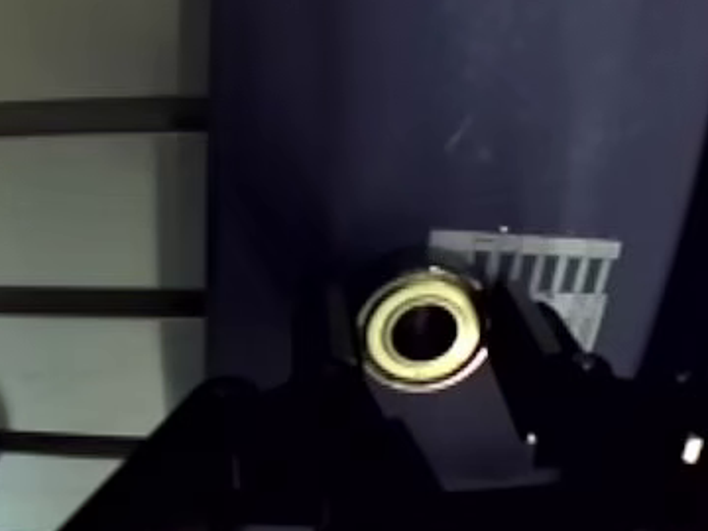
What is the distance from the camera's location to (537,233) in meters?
0.180

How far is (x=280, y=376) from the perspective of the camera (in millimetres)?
192

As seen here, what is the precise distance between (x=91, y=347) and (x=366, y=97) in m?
0.099

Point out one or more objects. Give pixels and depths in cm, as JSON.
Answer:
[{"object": "dark tray", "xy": [504, 58], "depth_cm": 16.0}, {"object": "bearing", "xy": [421, 335], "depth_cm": 18.1}]

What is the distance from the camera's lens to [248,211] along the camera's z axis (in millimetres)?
171

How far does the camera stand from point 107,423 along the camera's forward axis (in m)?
0.205

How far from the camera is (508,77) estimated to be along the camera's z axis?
0.532ft

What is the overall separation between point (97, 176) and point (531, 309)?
4.12 inches

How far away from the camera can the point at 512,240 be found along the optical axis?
7.11 inches

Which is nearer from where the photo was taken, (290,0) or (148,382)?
(290,0)

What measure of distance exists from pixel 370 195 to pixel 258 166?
26 millimetres

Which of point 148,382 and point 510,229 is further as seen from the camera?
point 148,382

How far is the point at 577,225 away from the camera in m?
0.180

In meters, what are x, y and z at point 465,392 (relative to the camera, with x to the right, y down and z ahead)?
(0.030, 0.034, 0.201)

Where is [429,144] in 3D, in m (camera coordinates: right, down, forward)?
(0.017, -0.027, 0.168)

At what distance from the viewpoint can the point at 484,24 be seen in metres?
0.156

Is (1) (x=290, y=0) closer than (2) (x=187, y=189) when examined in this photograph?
Yes

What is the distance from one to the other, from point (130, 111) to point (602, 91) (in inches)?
4.33
